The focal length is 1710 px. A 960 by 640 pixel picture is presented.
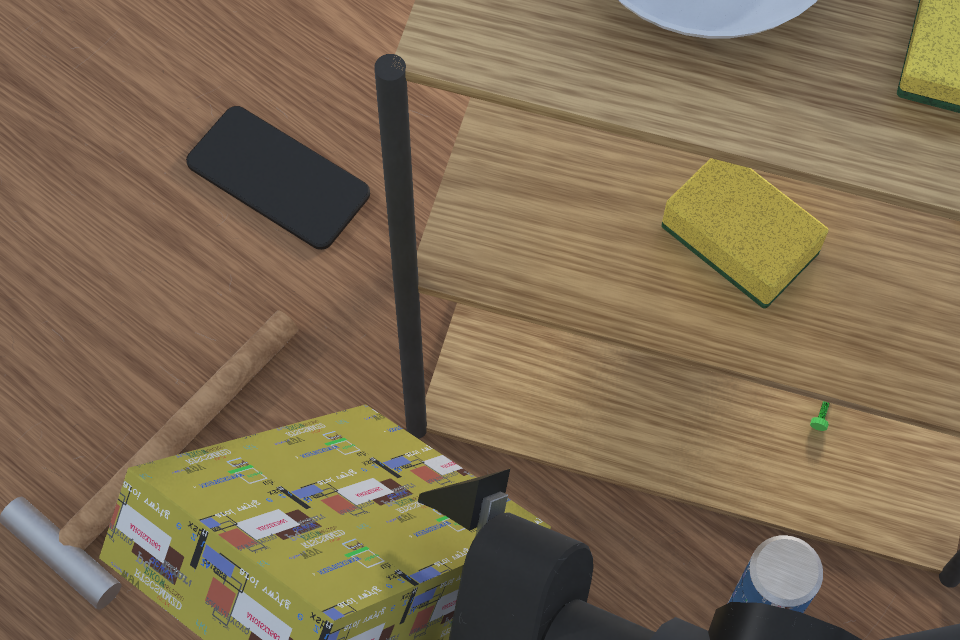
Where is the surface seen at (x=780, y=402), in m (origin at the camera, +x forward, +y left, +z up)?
(1.416, -0.250, -0.068)

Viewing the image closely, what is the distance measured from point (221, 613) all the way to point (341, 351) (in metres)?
0.544

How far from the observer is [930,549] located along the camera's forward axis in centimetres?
136.3

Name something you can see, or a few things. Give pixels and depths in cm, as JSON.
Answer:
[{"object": "can", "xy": [781, 574], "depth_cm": 122.5}, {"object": "box", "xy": [297, 534], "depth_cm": 94.1}]

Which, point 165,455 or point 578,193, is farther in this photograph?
point 165,455

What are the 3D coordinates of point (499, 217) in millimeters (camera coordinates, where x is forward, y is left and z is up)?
(1186, -14, 71)

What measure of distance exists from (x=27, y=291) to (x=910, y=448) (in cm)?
75.6

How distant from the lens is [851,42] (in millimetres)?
931

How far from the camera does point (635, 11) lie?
35.22 inches

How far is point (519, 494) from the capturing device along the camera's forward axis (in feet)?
4.562

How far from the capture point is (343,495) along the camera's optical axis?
39.43 inches

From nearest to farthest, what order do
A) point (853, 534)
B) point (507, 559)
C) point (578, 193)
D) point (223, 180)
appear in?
point (507, 559), point (578, 193), point (853, 534), point (223, 180)

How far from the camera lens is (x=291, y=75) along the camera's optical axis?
1.558 meters

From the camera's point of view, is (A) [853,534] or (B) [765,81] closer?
(B) [765,81]

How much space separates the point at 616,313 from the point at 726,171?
0.123 m

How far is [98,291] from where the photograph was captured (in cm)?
146.5

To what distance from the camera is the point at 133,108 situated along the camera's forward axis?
1.542 metres

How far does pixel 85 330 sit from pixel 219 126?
0.222 metres
